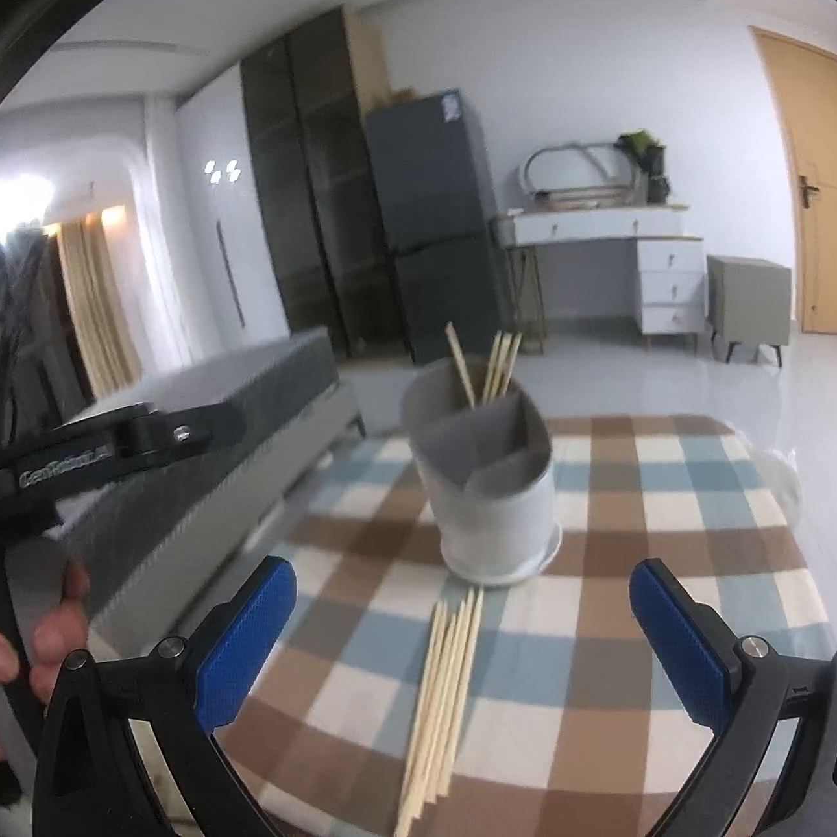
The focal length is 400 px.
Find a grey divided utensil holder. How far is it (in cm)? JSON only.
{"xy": [485, 513], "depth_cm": 29.5}
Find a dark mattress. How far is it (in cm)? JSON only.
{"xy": [124, 516], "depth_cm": 54.4}
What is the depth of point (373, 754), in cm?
21.7
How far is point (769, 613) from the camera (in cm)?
24.2
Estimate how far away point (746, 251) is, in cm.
173.7
